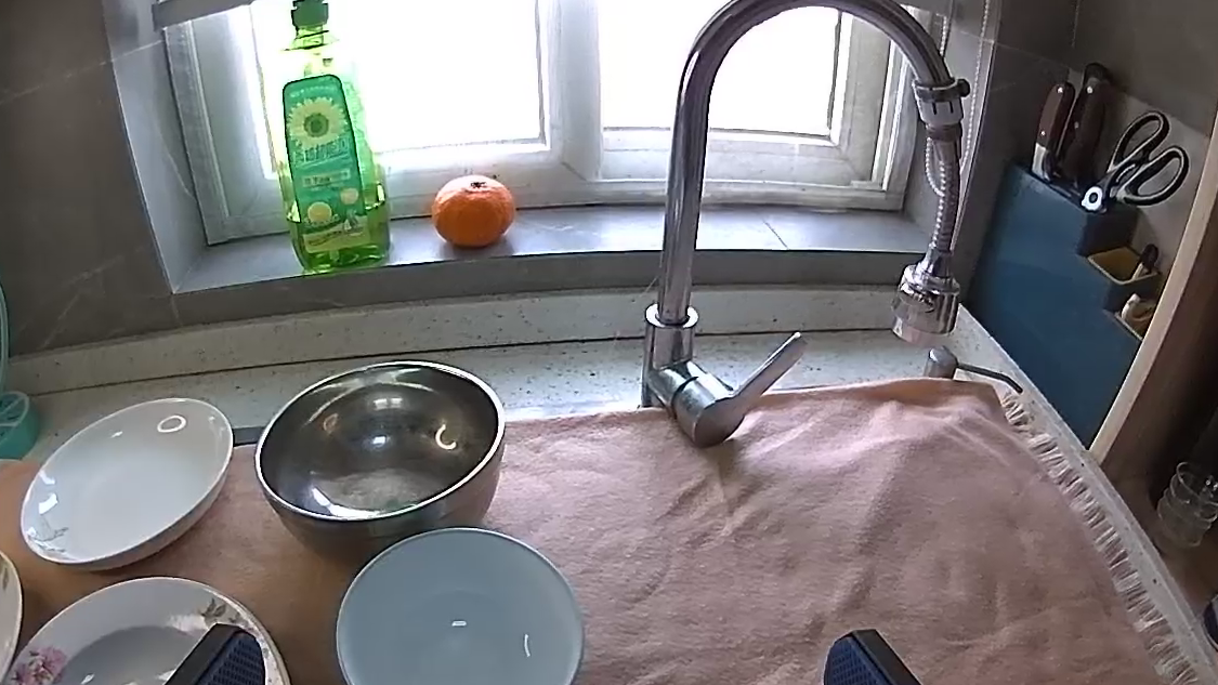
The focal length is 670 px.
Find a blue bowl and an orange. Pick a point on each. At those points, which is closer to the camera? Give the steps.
Blue bowl: at (457, 645), depth: about 31.2 cm
Orange: at (474, 206), depth: about 56.1 cm
Compare the depths: 31.2 < 56.1
Answer: blue bowl
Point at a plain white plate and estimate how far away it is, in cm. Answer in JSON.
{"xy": [144, 470], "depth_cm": 45.4}
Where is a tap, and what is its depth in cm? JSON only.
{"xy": [709, 411], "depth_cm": 43.9}
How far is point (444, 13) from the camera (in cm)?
55.3
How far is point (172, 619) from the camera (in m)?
0.328
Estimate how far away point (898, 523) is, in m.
0.391
